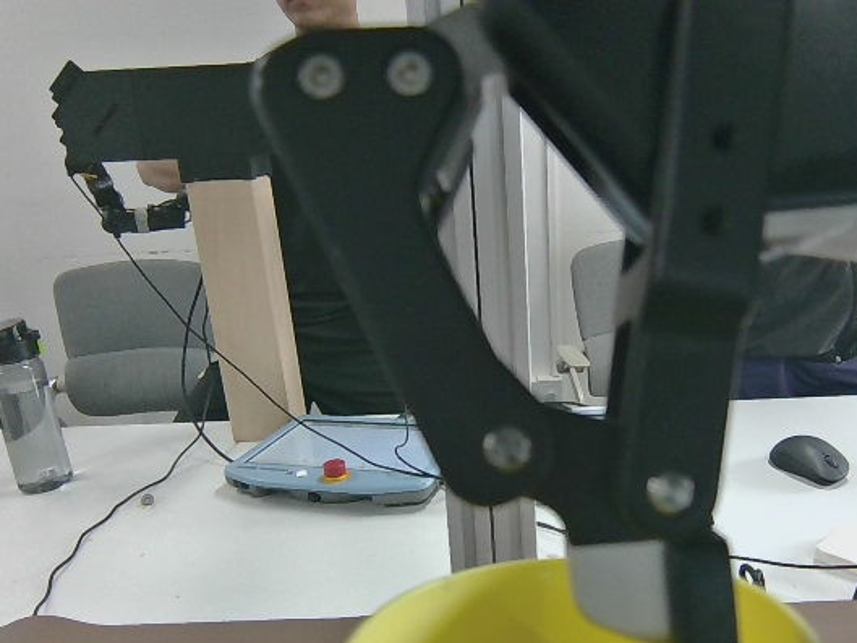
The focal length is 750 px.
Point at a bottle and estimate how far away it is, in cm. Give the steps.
Pixel: (38, 452)
Edge pixels: (6, 321), (46, 490)
Size in pixels = √((46 - 6)² + (490 - 321)²) = 174 px
Real size ≈ 23.6 cm
Depth = focal length · real size / size in pixels = 750 · 23.6 / 174 = 101.7 cm
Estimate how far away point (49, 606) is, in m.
0.785
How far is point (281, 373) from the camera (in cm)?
116.1
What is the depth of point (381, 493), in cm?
94.4
